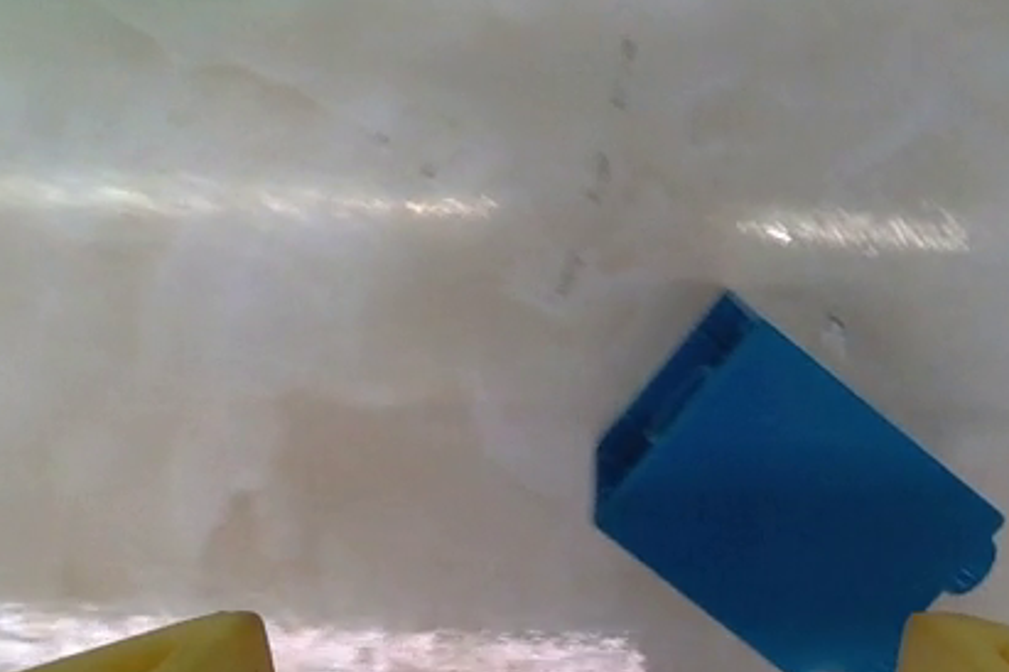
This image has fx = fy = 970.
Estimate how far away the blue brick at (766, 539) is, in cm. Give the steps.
Real span ≈ 3.1 cm
Edge pixels: (708, 611), (872, 410)
Apparent span = sqrt((872 - 708)^2 + (611 - 410)^2) = 259 px
Distance = focal length * real span / apparent span = 970 * 3.1 / 259 = 11.6 cm
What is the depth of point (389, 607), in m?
0.149
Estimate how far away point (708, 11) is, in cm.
13.7
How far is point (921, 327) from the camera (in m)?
0.142
